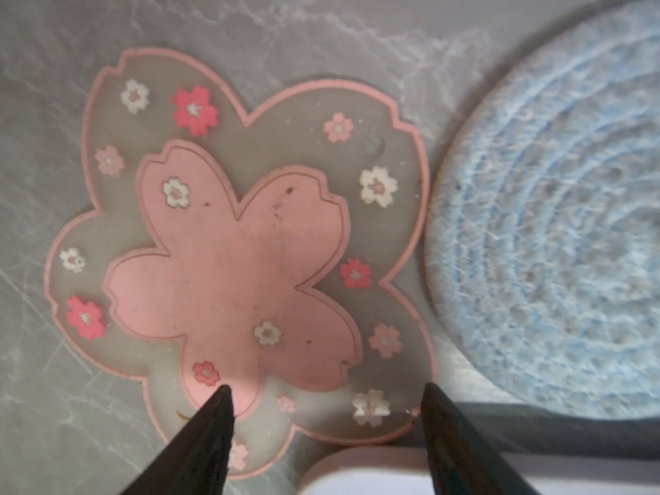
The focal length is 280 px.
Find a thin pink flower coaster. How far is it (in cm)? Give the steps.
Location: (234, 256)
Opposite edges: (56, 239), (408, 299)
Size in pixels = √((408 − 56)² + (299 − 239)²) = 357 px
Physical size ≈ 13.9 cm
Depth = focal length × physical size / size in pixels = 280 × 13.9 / 357 = 10.9 cm
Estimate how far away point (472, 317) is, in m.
0.088
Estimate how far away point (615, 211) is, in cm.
7.6
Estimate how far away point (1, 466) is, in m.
0.146
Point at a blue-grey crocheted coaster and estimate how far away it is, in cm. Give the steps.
Location: (581, 229)
Opposite edges: (580, 25), (580, 415)
Size in pixels = 415 − 25 = 390 px
Physical size ≈ 10.6 cm
Depth = focal length × physical size / size in pixels = 280 × 10.6 / 390 = 7.6 cm
